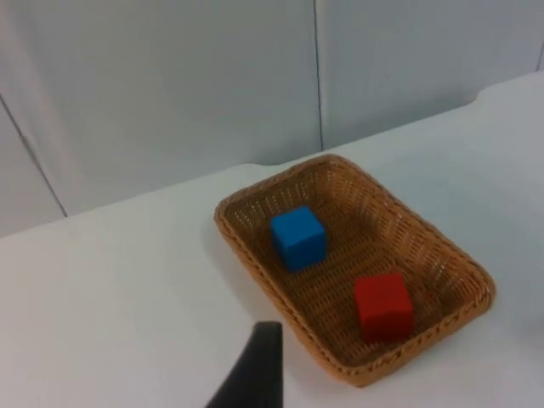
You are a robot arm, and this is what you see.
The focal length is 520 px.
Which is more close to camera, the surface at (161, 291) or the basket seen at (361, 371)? In the depth comparison of the surface at (161, 291) and the basket seen at (361, 371), the closer one is the basket seen at (361, 371).
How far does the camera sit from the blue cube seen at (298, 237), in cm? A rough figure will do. In this image, the depth of the blue cube seen at (298, 237) is roughly 59 cm.
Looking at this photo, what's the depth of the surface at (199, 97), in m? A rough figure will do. Along the camera's viewing axis, the surface at (199, 97) is 0.70 m out.
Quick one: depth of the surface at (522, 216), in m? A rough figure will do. Seen from the camera, the surface at (522, 216) lies at a depth of 0.66 m.
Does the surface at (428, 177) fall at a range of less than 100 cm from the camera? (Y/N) Y.
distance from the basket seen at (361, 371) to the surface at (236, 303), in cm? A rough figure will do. Measured point to point, the basket seen at (361, 371) and the surface at (236, 303) are 19 cm apart.
